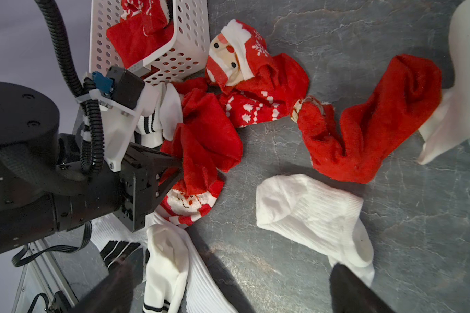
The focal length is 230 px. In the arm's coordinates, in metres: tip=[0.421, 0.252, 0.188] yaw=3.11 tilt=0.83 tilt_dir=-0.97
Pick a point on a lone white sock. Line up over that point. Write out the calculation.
Lone white sock: pixel (308, 212)
Going straight down, the gripper lands at: (316, 231)
Offset right in the picture ≈ -0.008 m
Offset up in the picture ≈ 0.016 m
Picture right, in the arm's axes = (cos(yaw), sin(yaw)) = (cos(3.11), sin(3.11)) = (-1.000, 0.032)
Picture up, in the arm's axes = (-sin(yaw), cos(yaw)) = (-0.032, -1.000)
Move = offset right · picture right + offset up · picture up = -0.008 · (-1.000, 0.032) + 0.016 · (-0.032, -1.000) = (0.007, -0.016) m
Goal = tip + move = (0.421, 0.252) + (0.007, -0.016) = (0.428, 0.236) m
Length of the move = √(0.007² + (-0.016)²) = 0.017 m
Lined up before moving (within 0.02 m)? 0.017 < 0.02, so yes
